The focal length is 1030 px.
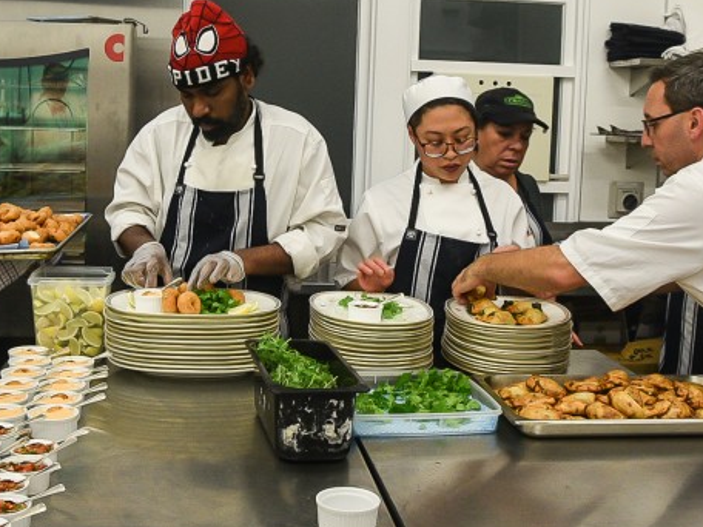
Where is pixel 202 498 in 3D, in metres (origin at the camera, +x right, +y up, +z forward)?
(-0.25, -0.40, 1.74)

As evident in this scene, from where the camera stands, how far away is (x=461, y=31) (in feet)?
17.0

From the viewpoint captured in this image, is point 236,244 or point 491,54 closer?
point 236,244

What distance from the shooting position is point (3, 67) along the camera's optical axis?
407 cm

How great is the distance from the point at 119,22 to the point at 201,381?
88.8 inches

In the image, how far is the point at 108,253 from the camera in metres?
4.24

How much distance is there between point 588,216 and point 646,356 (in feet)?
3.15

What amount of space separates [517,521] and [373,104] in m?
3.56

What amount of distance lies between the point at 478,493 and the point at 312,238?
5.11ft

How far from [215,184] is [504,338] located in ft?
3.96

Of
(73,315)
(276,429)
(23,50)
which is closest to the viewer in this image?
(276,429)

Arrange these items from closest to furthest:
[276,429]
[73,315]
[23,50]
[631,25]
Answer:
[276,429], [73,315], [23,50], [631,25]

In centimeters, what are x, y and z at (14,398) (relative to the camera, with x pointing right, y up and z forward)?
(-69, -28, 210)

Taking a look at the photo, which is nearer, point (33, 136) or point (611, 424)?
point (611, 424)

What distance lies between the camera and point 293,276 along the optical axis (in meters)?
3.30

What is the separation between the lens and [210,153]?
3.28 meters

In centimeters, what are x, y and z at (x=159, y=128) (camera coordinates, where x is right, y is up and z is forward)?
(-62, 44, 330)

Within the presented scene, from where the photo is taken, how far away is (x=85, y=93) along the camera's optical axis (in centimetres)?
410

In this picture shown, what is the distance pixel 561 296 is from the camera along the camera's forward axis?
4.91m

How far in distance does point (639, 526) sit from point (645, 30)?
3732mm

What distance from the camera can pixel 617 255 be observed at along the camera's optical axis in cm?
244

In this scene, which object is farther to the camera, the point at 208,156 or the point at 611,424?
the point at 208,156

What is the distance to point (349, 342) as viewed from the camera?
2.43 m
